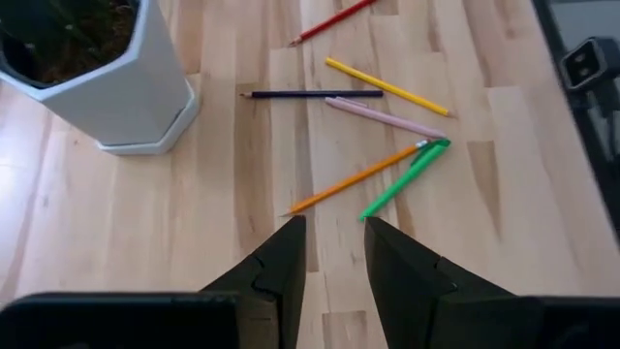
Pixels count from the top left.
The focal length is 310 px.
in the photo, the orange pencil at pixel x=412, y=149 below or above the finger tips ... Above
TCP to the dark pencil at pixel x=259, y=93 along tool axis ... 30.0 cm
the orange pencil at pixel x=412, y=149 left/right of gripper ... Right
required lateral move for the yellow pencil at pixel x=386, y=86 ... Right
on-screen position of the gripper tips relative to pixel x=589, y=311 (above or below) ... Above
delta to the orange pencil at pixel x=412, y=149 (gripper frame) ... Right by 10.4 cm, down by 3.8 cm and forward by 25.3 cm
